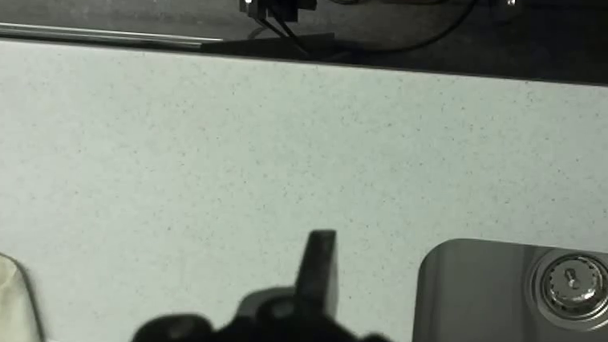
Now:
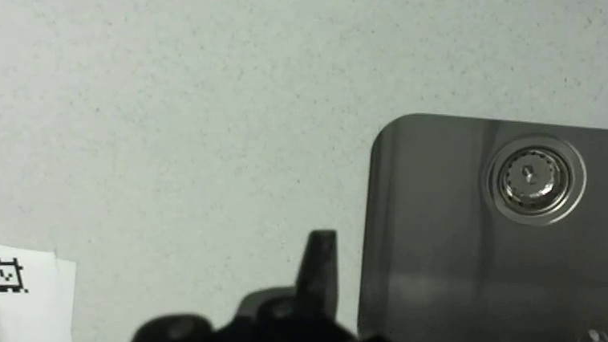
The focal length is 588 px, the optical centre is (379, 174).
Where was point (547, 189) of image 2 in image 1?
[590, 293]
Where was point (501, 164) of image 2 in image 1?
[544, 269]
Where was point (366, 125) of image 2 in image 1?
[414, 248]
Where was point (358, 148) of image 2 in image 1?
[406, 269]
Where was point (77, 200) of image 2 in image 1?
[146, 308]
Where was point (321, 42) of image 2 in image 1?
[373, 172]
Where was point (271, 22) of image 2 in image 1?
[328, 155]
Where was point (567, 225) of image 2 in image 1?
out of view
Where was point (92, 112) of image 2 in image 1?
[164, 231]
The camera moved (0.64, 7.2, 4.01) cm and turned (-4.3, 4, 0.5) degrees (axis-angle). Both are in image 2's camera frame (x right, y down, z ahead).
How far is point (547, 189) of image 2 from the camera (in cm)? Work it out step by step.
In image 1: (590, 293)
Lens distortion: small
Corrected for the turn = (590, 293) rotated by (4.3, -4, -0.5) degrees = (543, 244)
Parallax in y = 244 - 189 = 55 px
Pixels from centre = 244 - 174 = 70 px
Depth = (focal length · move down - pixels from centre · move ahead) / parallax = (588 · 7.2 - 70 · 4.01) / 55 = (4233.6 - 280.7) / 55 = 3952.9 / 55 = 71.9 cm
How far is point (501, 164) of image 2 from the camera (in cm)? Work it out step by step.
In image 1: (544, 269)
Lens distortion: small
Corrected for the turn = (544, 269) rotated by (4.3, -4, -0.5) degrees = (500, 222)
Parallax in y = 222 - 164 = 58 px
Pixels from centre = 222 - 174 = 48 px
Depth = (focal length · move down - pixels from centre · move ahead) / parallax = (588 · 7.2 - 48 · 4.01) / 58 = (4233.6 - 192.48) / 58 = 4041.12 / 58 = 69.7 cm
